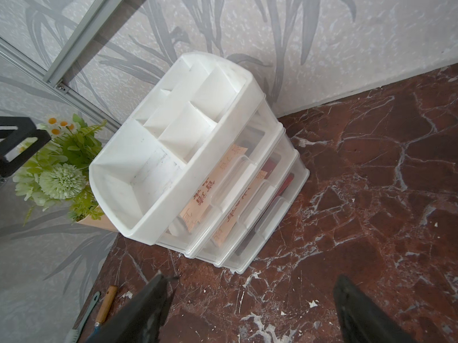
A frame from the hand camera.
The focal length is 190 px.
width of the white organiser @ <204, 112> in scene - 309 mm
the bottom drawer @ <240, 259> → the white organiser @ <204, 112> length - 246 mm
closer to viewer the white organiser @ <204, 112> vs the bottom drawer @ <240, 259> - The white organiser
